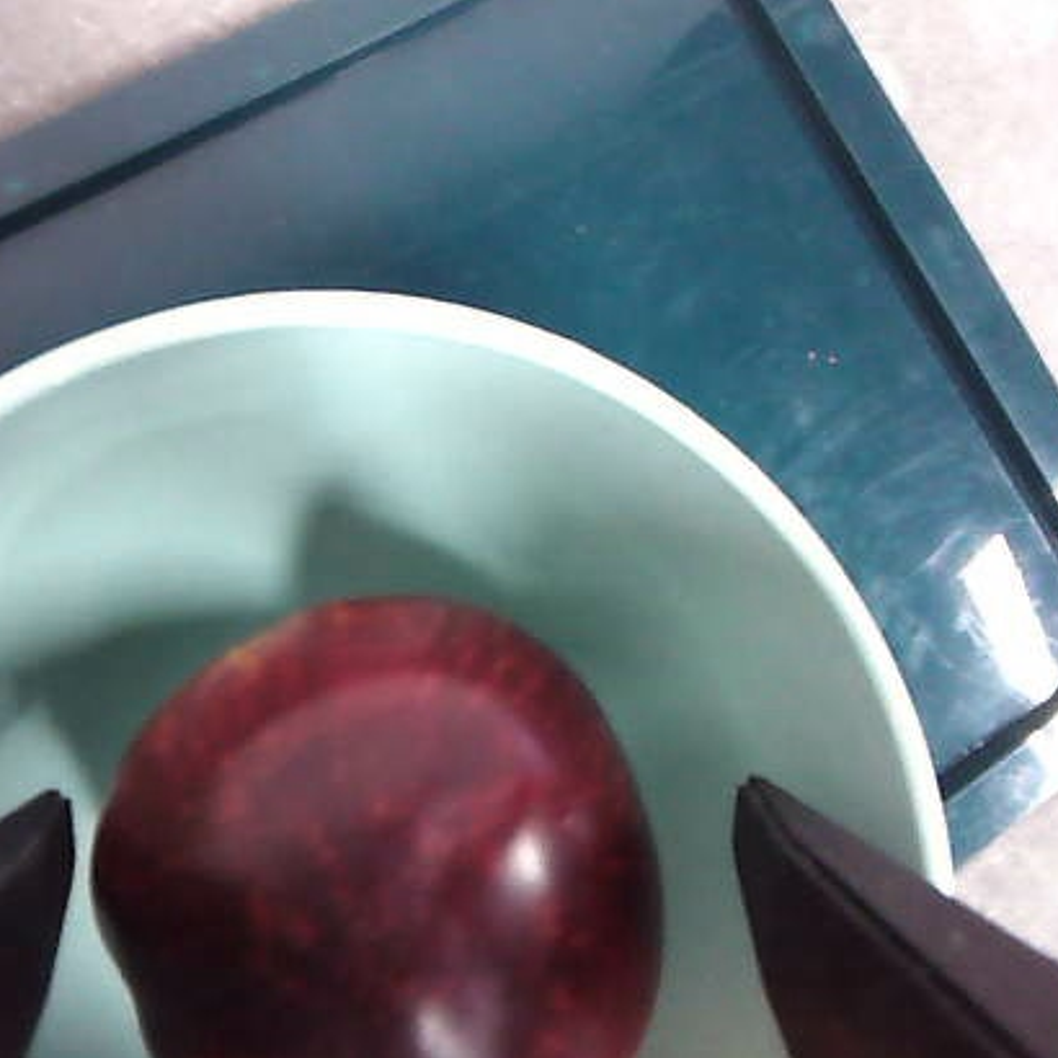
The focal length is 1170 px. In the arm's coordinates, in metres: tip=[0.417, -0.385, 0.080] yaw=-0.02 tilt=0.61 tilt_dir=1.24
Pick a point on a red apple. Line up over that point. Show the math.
Red apple: pixel (375, 870)
Spot straight below the gripper: (418, 817)
Gap right in the image ≈ -0.007 m
Gap up in the image ≈ -0.005 m
Image right, in the arm's axes = (cos(yaw), sin(yaw)) = (cos(-0.02), sin(-0.02)) = (1.000, -0.020)
Image up, in the arm's axes = (-sin(yaw), cos(yaw)) = (0.020, 1.000)
Move = gap right · image right + gap up · image up = -0.007 · (1.000, -0.020) + (-0.005) · (0.020, 1.000) = (-0.007, -0.005) m
Target = tip + move = (0.417, -0.385) + (-0.007, -0.005) = (0.410, -0.390) m
Distance to move = √((-0.007)² + (-0.005)²) = 0.009 m
Lined up to begin with (within 0.02 m)? 0.009 < 0.02, so yes
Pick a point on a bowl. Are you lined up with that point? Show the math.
Bowl: pixel (197, 470)
Spot straight below the gripper: (418, 817)
Gap right in the image ≈ -0.024 m
Gap up in the image ≈ 0.040 m
Image right, in the arm's axes = (cos(yaw), sin(yaw)) = (cos(-0.02), sin(-0.02)) = (1.000, -0.020)
Image up, in the arm's axes = (-sin(yaw), cos(yaw)) = (0.020, 1.000)
Move = gap right · image right + gap up · image up = -0.024 · (1.000, -0.020) + 0.040 · (0.020, 1.000) = (-0.023, 0.040) m
Target = tip + move = (0.417, -0.385) + (-0.023, 0.040) = (0.394, -0.345) m
Distance to move = √((-0.023)² + 0.040²) = 0.046 m
Lined up (within 0.02 m)? 0.046 ≥ 0.02, so no
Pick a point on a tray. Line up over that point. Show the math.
Tray: pixel (615, 135)
Spot straight below the gripper: (418, 817)
Gap right in the image ≈ 0.042 m
Gap up in the image ≈ 0.106 m
Image right, in the arm's axes = (cos(yaw), sin(yaw)) = (cos(-0.02), sin(-0.02)) = (1.000, -0.020)
Image up, in the arm's axes = (-sin(yaw), cos(yaw)) = (0.020, 1.000)
Move = gap right · image right + gap up · image up = 0.042 · (1.000, -0.020) + 0.106 · (0.020, 1.000) = (0.044, 0.105) m
Target = tip + move = (0.417, -0.385) + (0.044, 0.105) = (0.461, -0.280) m
Distance to move = √(0.044² + 0.105²) = 0.114 m
Lined up to begin with (within 0.02 m)? 0.114 ≥ 0.02, so no
